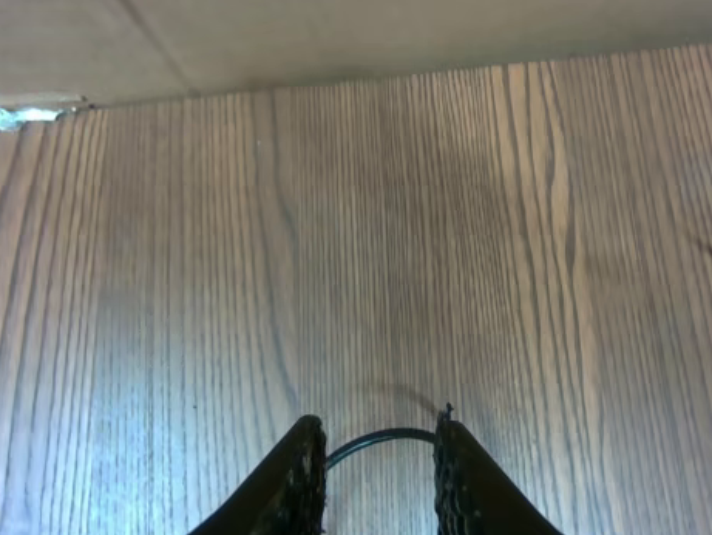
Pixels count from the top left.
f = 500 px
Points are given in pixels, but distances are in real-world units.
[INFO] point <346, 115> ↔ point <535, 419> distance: 8.2in.
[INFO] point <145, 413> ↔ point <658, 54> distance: 14.5in.
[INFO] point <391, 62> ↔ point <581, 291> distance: 7.0in.
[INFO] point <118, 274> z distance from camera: 12.3in.
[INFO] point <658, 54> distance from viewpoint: 11.4in.
